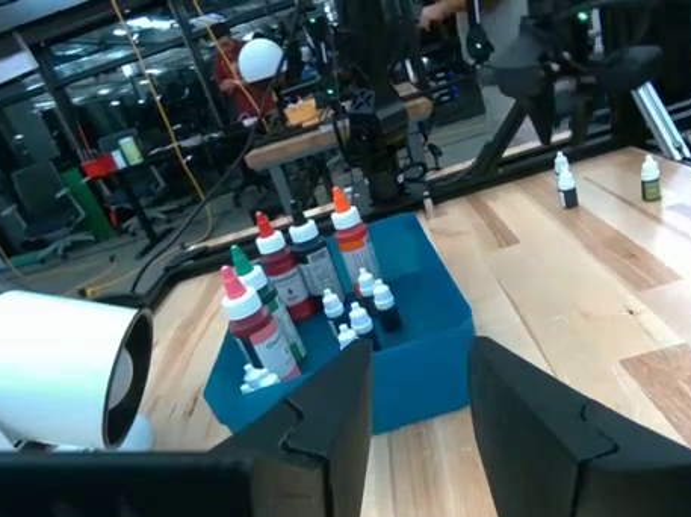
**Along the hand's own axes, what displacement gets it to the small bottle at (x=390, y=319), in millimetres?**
Left 1 millimeter / down 135 millimeters / forward 312 millimeters.

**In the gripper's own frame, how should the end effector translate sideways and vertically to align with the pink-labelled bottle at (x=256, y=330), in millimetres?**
Left 104 millimeters / down 110 millimeters.

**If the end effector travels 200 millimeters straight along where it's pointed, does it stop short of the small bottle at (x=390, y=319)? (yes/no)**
Yes.

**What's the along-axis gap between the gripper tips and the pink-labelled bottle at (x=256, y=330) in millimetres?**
239 millimeters.

